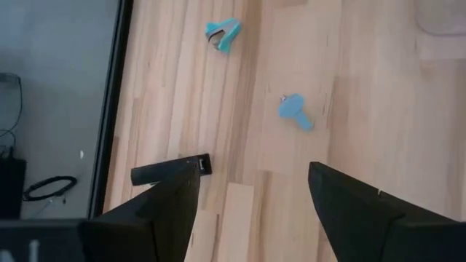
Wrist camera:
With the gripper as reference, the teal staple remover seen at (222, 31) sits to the left.
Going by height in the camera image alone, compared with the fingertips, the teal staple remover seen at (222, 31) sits higher.
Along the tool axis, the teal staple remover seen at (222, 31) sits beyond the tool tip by 310 millimeters.
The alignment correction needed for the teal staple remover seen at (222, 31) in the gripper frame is 31 millimeters left and 80 millimeters up.
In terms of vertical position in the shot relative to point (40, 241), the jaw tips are further up.
